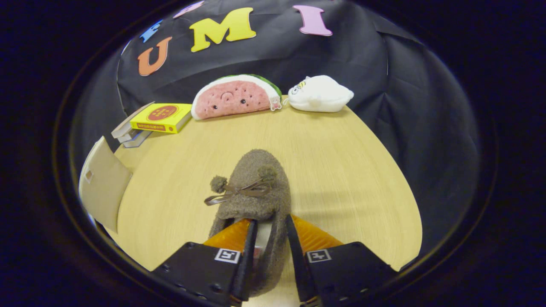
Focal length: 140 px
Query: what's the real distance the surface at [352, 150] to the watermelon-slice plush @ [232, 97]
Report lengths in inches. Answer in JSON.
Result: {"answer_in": 14.3}
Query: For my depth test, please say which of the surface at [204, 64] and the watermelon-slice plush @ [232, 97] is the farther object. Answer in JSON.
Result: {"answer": "surface at [204, 64]"}
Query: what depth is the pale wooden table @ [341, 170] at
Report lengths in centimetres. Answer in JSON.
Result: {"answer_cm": 23.7}
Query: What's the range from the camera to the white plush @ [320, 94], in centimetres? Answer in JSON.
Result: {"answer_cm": 33.3}
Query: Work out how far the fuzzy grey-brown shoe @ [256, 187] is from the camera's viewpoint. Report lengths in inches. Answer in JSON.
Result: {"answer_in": 5.7}
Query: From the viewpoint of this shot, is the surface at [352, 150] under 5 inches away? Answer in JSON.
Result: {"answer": false}
